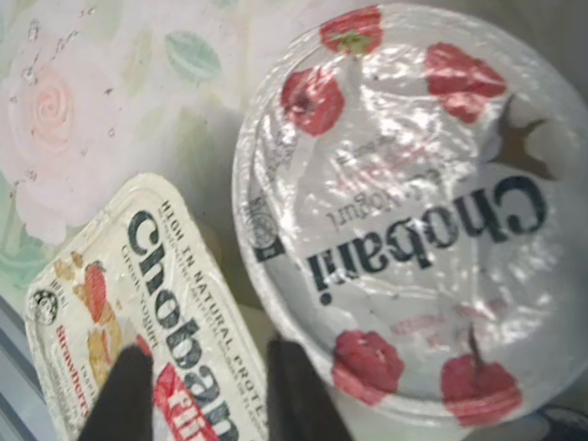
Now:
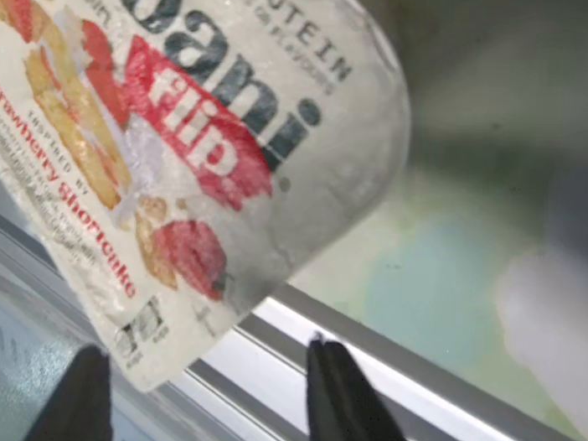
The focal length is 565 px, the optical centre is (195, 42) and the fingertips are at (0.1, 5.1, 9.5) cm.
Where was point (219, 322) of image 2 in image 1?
out of view
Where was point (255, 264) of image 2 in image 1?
out of view
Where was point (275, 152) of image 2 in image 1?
out of view
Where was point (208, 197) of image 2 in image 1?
out of view
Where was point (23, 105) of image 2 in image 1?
[79, 360]
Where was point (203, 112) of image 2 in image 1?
[197, 423]
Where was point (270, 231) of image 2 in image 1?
out of view
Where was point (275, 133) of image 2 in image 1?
out of view
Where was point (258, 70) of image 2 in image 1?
[232, 414]
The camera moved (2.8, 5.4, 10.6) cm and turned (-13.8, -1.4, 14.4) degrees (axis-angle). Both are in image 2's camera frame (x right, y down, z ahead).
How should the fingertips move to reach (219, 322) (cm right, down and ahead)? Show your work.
Match in image 1: out of view, so can't triangulate
Depth: about 10.8 cm
Right of the camera: about 0.5 cm
Down from the camera: about 5.0 cm
From the fingertips = (right, down, depth) - fingertips = (0.5, 5.0, 10.8) - (0.1, 5.1, 9.5) = (0.4, -0.1, 1.3) cm
Would closing now pinch that exact spot? maybe
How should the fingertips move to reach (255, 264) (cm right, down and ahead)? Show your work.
Match in image 1: out of view, so can't triangulate
Depth: about 10.1 cm
Right of the camera: about 1.1 cm
Down from the camera: about 3.7 cm
From the fingertips = (right, down, depth) - fingertips = (1.1, 3.7, 10.1) - (0.1, 5.1, 9.5) = (1.0, -1.4, 0.6) cm
Would closing now pinch that exact spot? maybe
